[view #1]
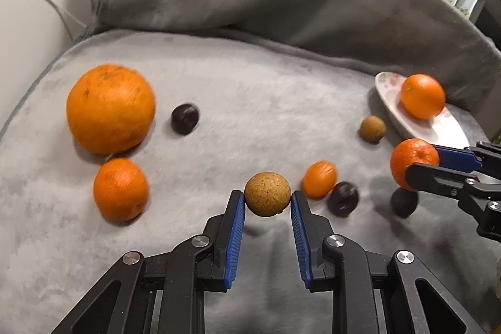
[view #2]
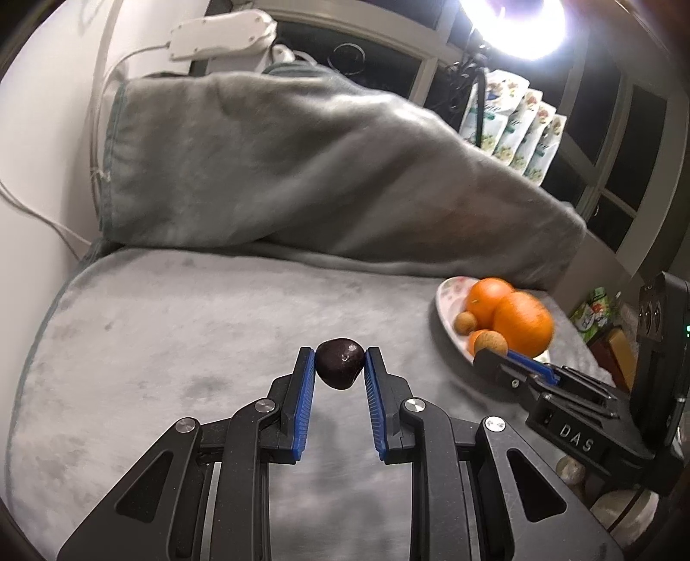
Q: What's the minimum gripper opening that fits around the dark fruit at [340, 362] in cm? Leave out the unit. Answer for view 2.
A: 2.2
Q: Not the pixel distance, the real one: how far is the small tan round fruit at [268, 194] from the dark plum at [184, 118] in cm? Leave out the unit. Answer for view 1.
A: 9.8
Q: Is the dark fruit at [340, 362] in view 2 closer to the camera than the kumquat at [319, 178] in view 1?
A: Yep
